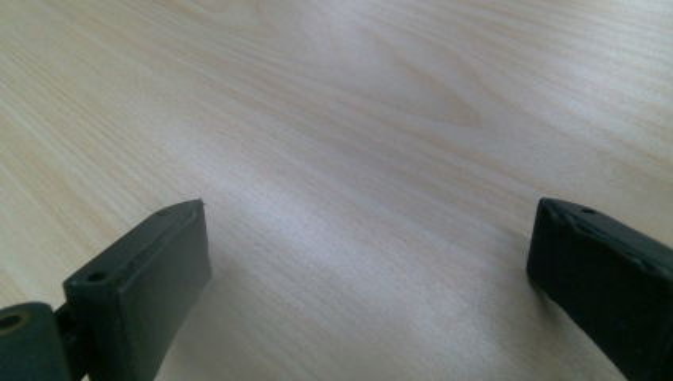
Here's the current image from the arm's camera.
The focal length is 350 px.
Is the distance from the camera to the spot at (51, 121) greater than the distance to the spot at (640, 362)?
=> yes
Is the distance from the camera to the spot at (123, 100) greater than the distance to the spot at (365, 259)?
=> yes
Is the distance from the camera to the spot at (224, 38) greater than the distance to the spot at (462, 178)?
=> yes
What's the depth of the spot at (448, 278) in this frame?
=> ~9.7 centimeters
